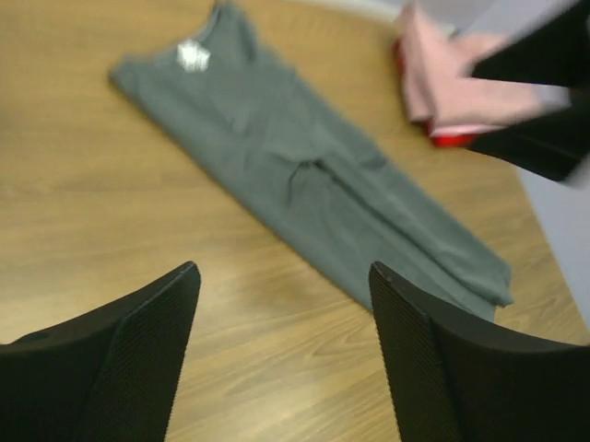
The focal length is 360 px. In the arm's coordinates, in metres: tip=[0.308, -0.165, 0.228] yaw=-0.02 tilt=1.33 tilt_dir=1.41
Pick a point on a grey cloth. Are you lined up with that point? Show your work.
Grey cloth: pixel (312, 177)
Spot straight below the gripper: (174, 331)
Gap right in the image ≈ 0.137 m
Gap up in the image ≈ 0.192 m
Image right, in the arm's axes = (cos(yaw), sin(yaw)) = (cos(-0.02), sin(-0.02)) = (1.000, -0.020)
Image up, in the arm's axes = (-sin(yaw), cos(yaw)) = (0.020, 1.000)
Move = gap right × image right + gap up × image up = 0.137 × (1.000, -0.020) + 0.192 × (0.020, 1.000) = (0.141, 0.189) m
New position = tip + move = (0.308, -0.165) + (0.141, 0.189) = (0.449, 0.024) m
Length of the move = √(0.141² + 0.189²) = 0.236 m
Lined up (within 0.02 m)? 0.236 ≥ 0.02, so no
